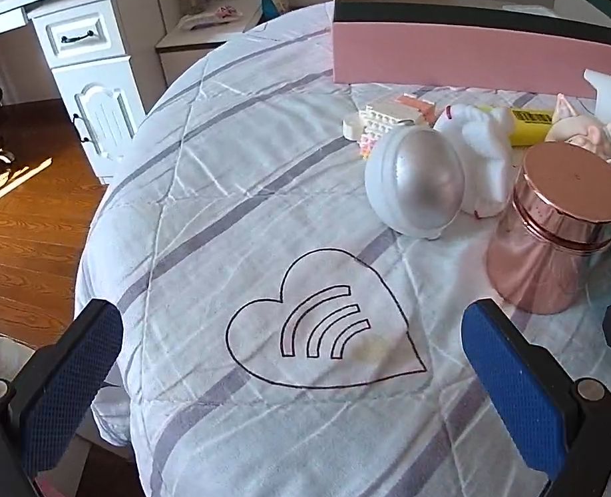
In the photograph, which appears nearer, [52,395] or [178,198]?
[52,395]

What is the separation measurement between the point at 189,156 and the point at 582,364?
0.21 metres

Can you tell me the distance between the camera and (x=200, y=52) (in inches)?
42.47

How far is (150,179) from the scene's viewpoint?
0.21m

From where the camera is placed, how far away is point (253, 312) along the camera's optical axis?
154mm

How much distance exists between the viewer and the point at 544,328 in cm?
13.8

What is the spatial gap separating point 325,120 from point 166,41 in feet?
3.62

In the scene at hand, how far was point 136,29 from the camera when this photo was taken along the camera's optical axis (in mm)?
950

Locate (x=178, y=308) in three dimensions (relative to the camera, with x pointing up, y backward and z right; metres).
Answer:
(-0.025, -0.157, -0.050)

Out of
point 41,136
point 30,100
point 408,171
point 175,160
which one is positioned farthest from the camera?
point 30,100

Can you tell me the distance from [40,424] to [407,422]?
104 millimetres

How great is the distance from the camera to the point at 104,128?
1.14 meters

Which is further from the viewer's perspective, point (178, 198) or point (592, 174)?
point (178, 198)

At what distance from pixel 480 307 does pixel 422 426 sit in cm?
4.5

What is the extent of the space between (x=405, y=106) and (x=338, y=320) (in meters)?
0.12

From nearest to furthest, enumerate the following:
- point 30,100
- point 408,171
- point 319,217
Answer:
point 408,171, point 319,217, point 30,100

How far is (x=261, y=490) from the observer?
0.370 feet

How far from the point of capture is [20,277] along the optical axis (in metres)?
1.08

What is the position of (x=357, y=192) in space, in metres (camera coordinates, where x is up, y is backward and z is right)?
(0.026, -0.193, 0.025)

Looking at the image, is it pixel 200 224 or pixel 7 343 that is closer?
pixel 200 224

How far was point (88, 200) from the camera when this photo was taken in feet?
4.23

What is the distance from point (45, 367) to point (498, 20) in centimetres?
29.5

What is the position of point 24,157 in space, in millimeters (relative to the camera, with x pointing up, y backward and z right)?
(361, -1493, -1257)
